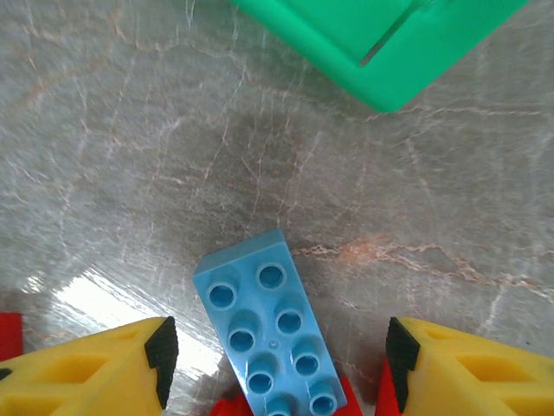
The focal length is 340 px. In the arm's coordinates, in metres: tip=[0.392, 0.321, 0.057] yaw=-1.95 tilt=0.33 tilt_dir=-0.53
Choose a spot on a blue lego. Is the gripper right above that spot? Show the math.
Blue lego: pixel (248, 286)
Going straight down, the gripper lands at: (279, 311)
Error right in the image ≈ -0.010 m
Error up in the image ≈ 0.008 m
Image right, in the arm's axes = (cos(yaw), sin(yaw)) = (cos(-1.95), sin(-1.95)) = (-0.370, -0.929)
Image up, in the arm's axes = (-sin(yaw), cos(yaw)) = (0.929, -0.370)
Move = error right · image right + error up · image up = -0.010 · (-0.370, -0.929) + 0.008 · (0.929, -0.370) = (0.011, 0.006) m
Goal = tip + move = (0.392, 0.321) + (0.011, 0.006) = (0.403, 0.327) m
Length of the move = √(0.011² + 0.006²) = 0.013 m
Lined up (within 0.02 m)? 0.013 < 0.02, so yes
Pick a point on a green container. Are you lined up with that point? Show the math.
Green container: pixel (383, 49)
Going straight down, the gripper lands at: (279, 311)
Error right in the image ≈ 0.023 m
Error up in the image ≈ 0.073 m
Image right, in the arm's axes = (cos(yaw), sin(yaw)) = (cos(-1.95), sin(-1.95)) = (-0.370, -0.929)
Image up, in the arm's axes = (-sin(yaw), cos(yaw)) = (0.929, -0.370)
Move = error right · image right + error up · image up = 0.023 · (-0.370, -0.929) + 0.073 · (0.929, -0.370) = (0.059, -0.048) m
Goal = tip + move = (0.392, 0.321) + (0.059, -0.048) = (0.451, 0.273) m
Length of the move = √(0.059² + (-0.048)²) = 0.076 m
Lined up (within 0.02 m)? 0.076 ≥ 0.02, so no
